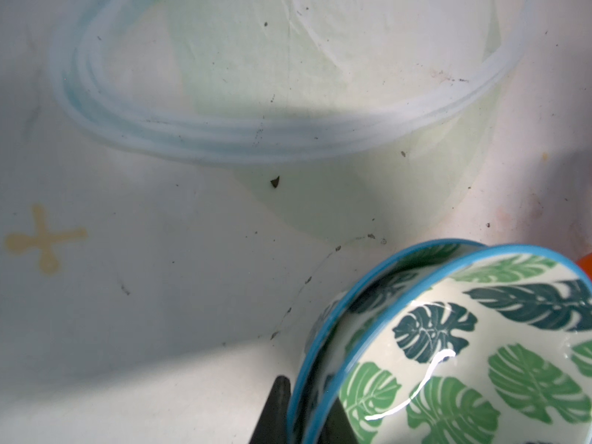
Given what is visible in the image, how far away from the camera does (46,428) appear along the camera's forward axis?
3.70 inches

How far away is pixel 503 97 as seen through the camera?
0.16 m

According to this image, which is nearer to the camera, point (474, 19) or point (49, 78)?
point (49, 78)

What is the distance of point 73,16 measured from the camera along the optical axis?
0.10m

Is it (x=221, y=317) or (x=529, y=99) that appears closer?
(x=221, y=317)

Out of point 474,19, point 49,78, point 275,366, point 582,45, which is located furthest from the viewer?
point 582,45

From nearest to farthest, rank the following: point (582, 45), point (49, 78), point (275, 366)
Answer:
point (49, 78) → point (275, 366) → point (582, 45)

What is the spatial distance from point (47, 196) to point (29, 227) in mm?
12

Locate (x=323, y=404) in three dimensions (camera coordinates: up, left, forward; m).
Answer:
(-0.044, -0.007, 0.061)

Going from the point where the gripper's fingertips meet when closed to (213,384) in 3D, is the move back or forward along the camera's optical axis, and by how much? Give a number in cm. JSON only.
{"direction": "forward", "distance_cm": 1.8}

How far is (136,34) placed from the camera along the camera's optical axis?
100mm

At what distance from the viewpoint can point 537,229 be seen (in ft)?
0.58

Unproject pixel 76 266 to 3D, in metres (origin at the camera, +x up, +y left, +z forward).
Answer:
(-0.016, 0.083, 0.096)

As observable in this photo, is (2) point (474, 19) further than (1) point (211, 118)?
Yes

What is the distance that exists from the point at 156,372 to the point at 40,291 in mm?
51

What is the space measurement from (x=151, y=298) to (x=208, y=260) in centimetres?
2.6

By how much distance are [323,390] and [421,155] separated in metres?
0.13

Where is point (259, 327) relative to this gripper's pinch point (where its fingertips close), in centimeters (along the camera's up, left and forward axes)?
(0.8, 2.0, 2.4)

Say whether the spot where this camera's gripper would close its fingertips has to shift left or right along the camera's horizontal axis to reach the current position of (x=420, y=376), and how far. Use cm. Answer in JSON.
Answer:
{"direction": "right", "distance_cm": 6.1}

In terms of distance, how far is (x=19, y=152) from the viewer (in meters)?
0.09

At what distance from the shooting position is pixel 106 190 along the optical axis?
0.323 ft

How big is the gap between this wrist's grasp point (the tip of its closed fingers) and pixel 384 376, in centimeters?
5.1

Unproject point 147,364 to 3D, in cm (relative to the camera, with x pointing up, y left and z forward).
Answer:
(-5.6, 6.2, 10.3)

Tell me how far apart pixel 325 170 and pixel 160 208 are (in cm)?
7.6

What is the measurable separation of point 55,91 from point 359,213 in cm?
13.1

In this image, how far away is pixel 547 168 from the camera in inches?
6.95

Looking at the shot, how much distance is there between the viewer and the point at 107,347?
99 mm
